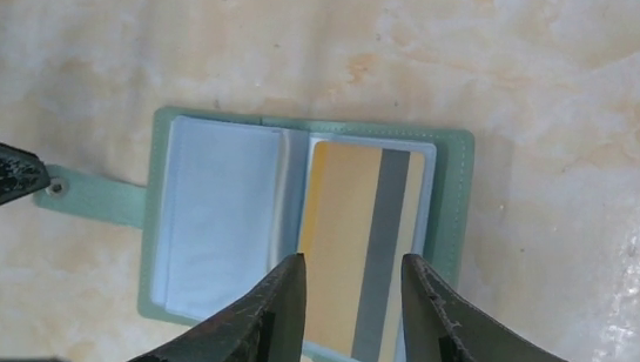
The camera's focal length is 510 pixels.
### i need the depth for point (223, 85)
249 mm

### How much distance separates the camera from point (258, 203)?
230 mm

### What's the range from the camera to point (618, 62)?
191 mm

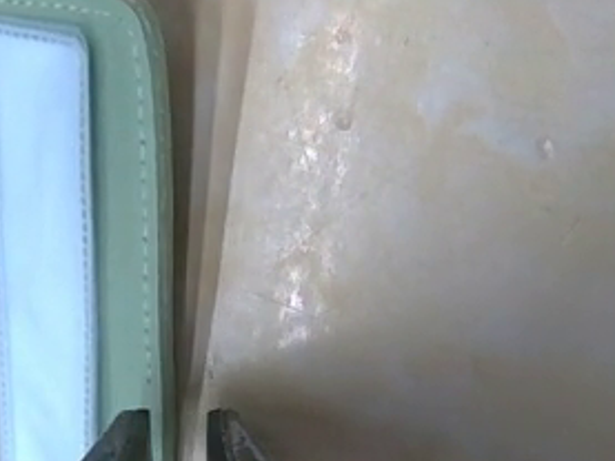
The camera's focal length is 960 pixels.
### i need the depth for point (83, 384)
157 mm

### How much distance separates the camera from point (238, 357)?
146 mm

### What's the range from the camera to point (585, 180)?
115 mm

